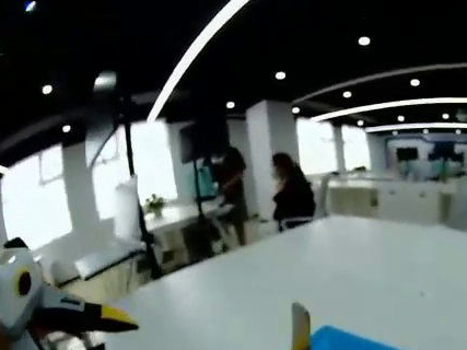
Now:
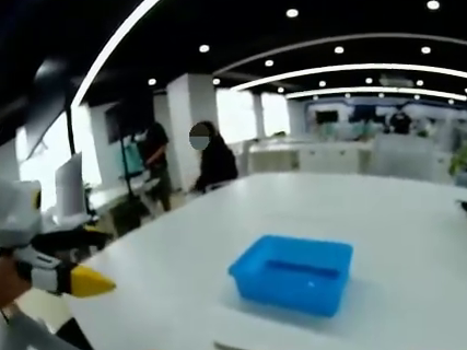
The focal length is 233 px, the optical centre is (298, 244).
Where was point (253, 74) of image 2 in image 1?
[332, 105]
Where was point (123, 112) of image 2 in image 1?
[194, 134]
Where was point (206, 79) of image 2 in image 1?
[285, 107]
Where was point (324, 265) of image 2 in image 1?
out of view
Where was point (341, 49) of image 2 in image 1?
[417, 82]
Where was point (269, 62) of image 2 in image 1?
[347, 94]
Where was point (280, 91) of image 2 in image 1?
[360, 124]
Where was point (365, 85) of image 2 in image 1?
[442, 121]
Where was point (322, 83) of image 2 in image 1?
[400, 118]
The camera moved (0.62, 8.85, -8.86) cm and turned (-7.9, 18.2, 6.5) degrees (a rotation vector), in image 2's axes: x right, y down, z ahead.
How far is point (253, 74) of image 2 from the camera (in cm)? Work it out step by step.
Same point in image 1: (332, 105)
Lens distortion: too large to triangulate
Estimated depth ≈ 399.2 cm
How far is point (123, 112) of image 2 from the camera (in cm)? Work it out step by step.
Same point in image 1: (194, 134)
Lens distortion: too large to triangulate
Estimated depth ≈ 116.5 cm
